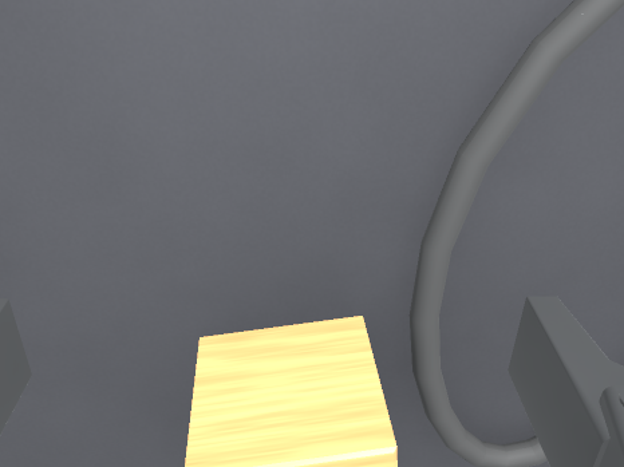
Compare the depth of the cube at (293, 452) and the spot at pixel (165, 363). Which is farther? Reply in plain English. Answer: I'd go with the spot at pixel (165, 363).
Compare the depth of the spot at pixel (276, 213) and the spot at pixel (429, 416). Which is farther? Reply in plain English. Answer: I'd go with the spot at pixel (429, 416).
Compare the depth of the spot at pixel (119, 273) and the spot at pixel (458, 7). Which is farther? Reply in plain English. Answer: I'd go with the spot at pixel (119, 273).
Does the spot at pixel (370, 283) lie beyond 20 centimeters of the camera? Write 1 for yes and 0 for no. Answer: 0
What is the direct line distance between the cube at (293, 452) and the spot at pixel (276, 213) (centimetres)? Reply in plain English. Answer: roughly 4.6 centimeters
